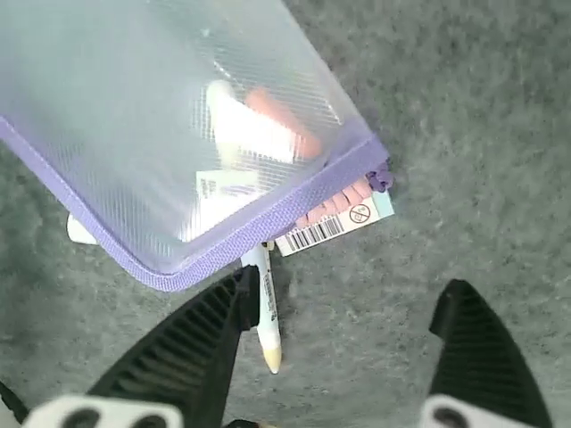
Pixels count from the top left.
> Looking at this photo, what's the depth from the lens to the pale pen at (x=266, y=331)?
around 23.1 centimeters
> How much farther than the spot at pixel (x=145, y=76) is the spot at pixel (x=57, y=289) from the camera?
around 4.2 centimeters
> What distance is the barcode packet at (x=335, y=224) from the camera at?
around 19.7 centimeters
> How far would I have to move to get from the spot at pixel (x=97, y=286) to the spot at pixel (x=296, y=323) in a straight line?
around 11.5 centimeters
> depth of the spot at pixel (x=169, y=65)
around 18.6 centimeters
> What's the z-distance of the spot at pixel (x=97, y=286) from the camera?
around 22.9 centimeters
